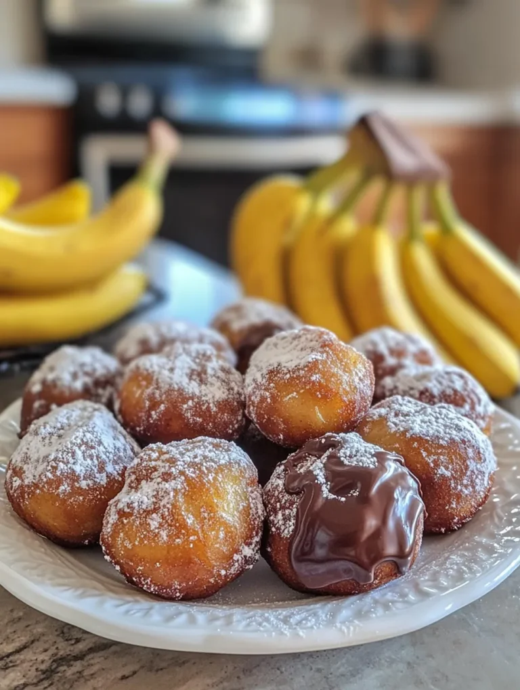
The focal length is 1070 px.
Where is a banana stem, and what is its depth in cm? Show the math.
Pixel: (158, 154)
Edges: (150, 186), (166, 122)
Span in pixels = √((166 − 150)² + (186 − 122)²) = 66 px
True span ≈ 4.3 cm
Depth = focal length × true span ÷ span in pixels = 1070 × 4.3 ÷ 66 = 69.7 cm
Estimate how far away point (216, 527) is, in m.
0.401
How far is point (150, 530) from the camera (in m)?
0.400
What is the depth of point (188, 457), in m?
0.414
